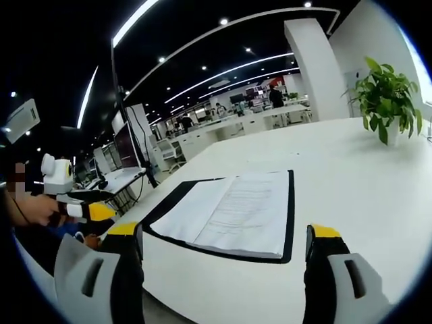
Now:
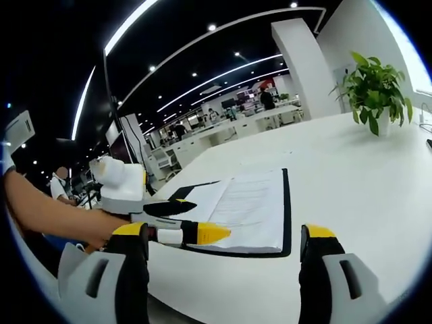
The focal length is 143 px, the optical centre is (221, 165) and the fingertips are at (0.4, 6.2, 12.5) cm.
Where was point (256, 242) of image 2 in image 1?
[256, 246]
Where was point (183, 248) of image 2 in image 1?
[183, 246]
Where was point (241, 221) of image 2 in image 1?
[243, 223]
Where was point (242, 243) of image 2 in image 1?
[243, 246]
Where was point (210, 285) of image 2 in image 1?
[208, 286]
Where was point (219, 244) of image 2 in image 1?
[220, 245]
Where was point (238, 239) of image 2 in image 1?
[239, 242]
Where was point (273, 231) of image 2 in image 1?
[274, 235]
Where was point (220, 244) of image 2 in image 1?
[221, 245]
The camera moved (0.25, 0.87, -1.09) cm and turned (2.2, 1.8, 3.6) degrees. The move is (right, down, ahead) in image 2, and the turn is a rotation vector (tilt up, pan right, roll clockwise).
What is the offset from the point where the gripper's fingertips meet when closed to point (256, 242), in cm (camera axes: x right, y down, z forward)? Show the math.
Match in image 1: (256, 246)
Lens distortion: too large to triangulate
Estimated depth ≈ 22.5 cm
Right of the camera ≈ 6.2 cm
Down from the camera ≈ 13.7 cm
From the fingertips = (right, down, depth) − fingertips = (6.2, 13.7, 22.5) − (0.4, 6.2, 12.5) = (5.8, 7.5, 10.0) cm
Between the fingers? no
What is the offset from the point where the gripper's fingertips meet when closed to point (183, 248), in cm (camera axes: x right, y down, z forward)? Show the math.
Match in image 1: (183, 246)
Lens distortion: too large to triangulate
Estimated depth ≈ 28.8 cm
Right of the camera ≈ -8.9 cm
Down from the camera ≈ 19.6 cm
From the fingertips = (right, down, depth) − fingertips = (-8.9, 19.6, 28.8) − (0.4, 6.2, 12.5) = (-9.3, 13.4, 16.3) cm
Between the fingers? no
